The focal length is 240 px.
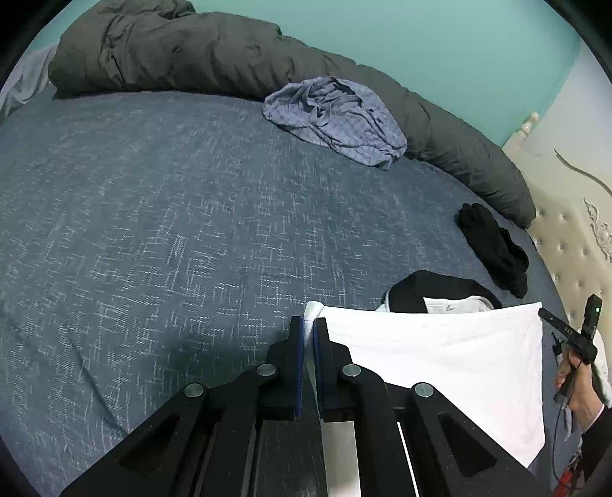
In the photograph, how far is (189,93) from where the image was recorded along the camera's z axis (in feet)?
1.055

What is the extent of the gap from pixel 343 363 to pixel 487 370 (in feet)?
0.592

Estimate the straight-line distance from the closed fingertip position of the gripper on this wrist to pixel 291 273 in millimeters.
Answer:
71

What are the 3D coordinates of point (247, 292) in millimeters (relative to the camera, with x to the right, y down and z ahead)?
(-43, 25, 173)

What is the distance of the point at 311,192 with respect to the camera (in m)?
0.274

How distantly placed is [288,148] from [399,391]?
0.330m

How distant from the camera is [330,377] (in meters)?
0.074

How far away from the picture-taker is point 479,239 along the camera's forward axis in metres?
0.402

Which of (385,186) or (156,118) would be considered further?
(385,186)

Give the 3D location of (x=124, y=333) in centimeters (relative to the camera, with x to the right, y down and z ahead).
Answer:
(-12.0, 4.9, 11.8)

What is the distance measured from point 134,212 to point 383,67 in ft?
3.001

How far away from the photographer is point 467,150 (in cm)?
54.0

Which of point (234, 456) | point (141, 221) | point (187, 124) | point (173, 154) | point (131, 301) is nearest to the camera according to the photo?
point (234, 456)

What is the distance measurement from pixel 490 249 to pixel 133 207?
1.912 feet

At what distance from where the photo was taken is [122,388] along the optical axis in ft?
0.318

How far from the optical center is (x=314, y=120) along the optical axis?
0.358 meters

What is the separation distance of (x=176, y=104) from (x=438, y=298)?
0.479 metres

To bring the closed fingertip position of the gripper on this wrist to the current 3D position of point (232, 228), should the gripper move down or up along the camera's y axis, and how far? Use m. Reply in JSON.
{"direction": "up", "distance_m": 0.063}

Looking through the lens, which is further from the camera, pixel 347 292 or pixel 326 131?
pixel 326 131

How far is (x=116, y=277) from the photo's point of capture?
0.134 m

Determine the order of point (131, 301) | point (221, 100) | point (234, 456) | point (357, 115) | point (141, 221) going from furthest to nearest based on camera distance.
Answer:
point (357, 115) > point (221, 100) > point (141, 221) > point (131, 301) > point (234, 456)

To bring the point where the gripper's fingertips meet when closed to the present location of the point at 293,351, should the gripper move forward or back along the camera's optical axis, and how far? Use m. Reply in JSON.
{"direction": "back", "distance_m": 0.043}

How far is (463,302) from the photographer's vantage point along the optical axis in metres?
0.267

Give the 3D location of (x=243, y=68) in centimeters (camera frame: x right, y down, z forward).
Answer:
(-11.0, -33.8, 30.6)

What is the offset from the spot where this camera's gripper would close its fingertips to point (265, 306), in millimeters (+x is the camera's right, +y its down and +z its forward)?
(-29, 0, 42)

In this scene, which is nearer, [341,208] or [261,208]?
[261,208]

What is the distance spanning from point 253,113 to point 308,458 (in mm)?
460
